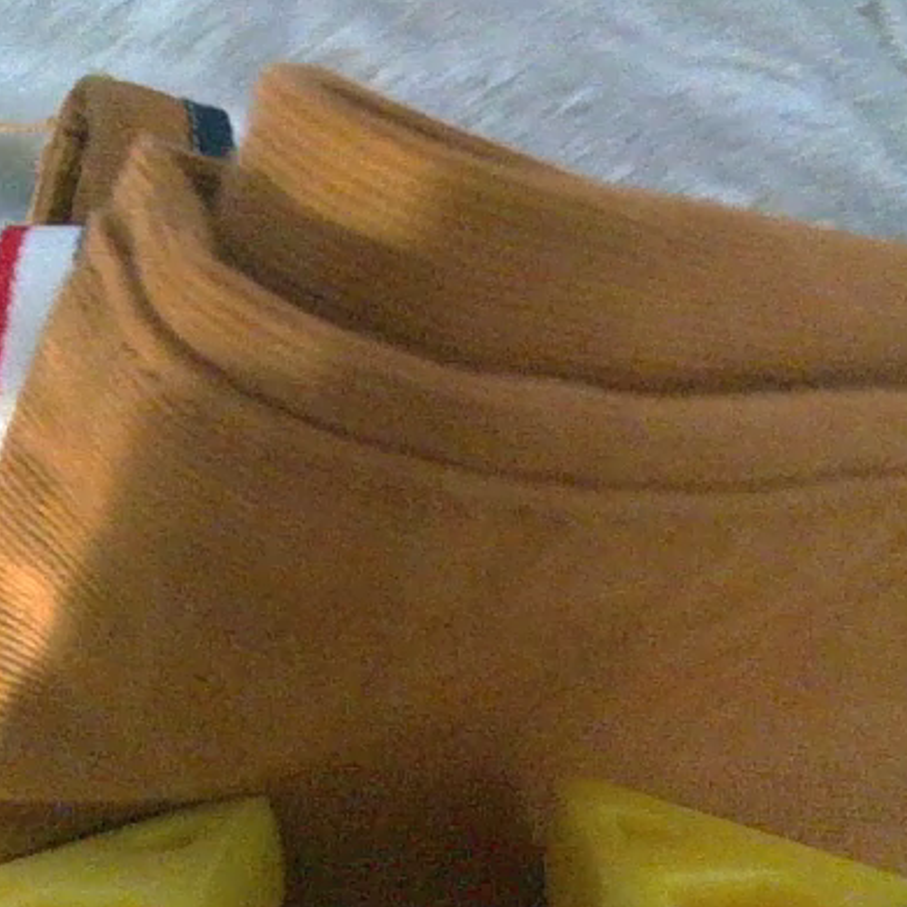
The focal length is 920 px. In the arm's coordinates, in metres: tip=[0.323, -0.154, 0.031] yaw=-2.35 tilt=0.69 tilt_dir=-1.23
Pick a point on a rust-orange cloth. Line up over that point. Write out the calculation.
Rust-orange cloth: pixel (445, 473)
Where the gripper would land: (394, 835)
Gap right in the image ≈ 0.000 m
Gap up in the image ≈ 0.035 m
Image right, in the arm's axes = (cos(yaw), sin(yaw)) = (cos(-2.35), sin(-2.35)) = (-0.703, -0.711)
Image up, in the arm's axes = (-sin(yaw), cos(yaw)) = (0.711, -0.703)
Move = gap right × image right + gap up × image up = 0.000 × (-0.703, -0.711) + 0.035 × (0.711, -0.703) = (0.025, -0.025) m
Target = tip + move = (0.323, -0.154) + (0.025, -0.025) = (0.348, -0.179) m
Distance to move = √(0.025² + (-0.025)²) = 0.035 m
Lined up already (within 0.02 m)? 0.035 ≥ 0.02, so no
